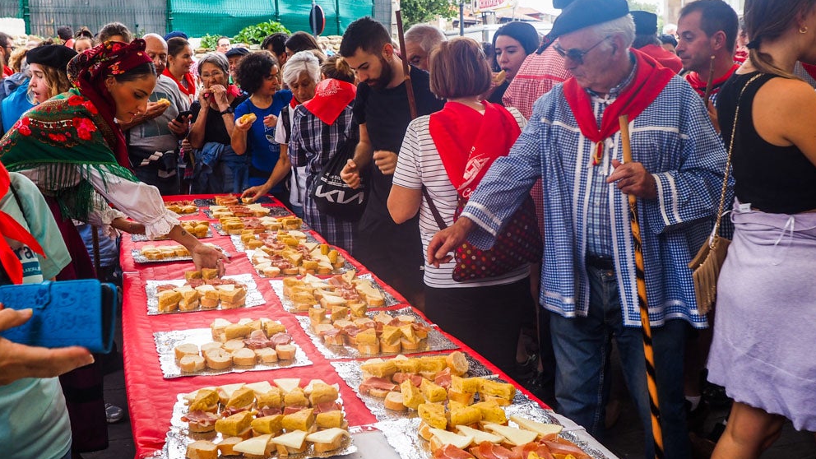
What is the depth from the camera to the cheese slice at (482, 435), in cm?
184.3
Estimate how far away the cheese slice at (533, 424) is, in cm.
191.4
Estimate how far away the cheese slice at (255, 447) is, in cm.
185.1
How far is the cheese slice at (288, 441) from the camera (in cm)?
187.3
